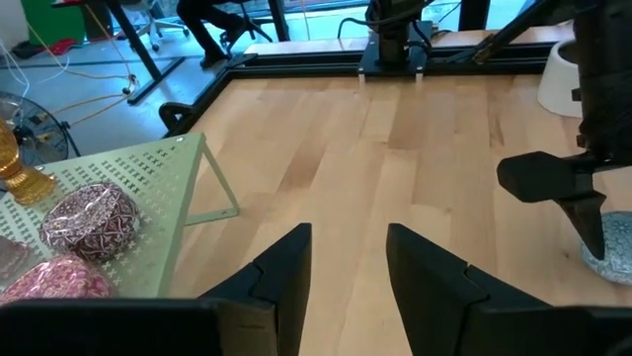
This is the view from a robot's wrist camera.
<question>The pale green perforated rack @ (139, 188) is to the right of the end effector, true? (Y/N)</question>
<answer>N.</answer>
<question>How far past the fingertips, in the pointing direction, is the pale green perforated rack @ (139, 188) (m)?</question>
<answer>0.198 m.</answer>
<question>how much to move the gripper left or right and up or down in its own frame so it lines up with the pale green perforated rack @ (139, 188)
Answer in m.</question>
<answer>Left: 0.189 m, then down: 0.059 m.</answer>
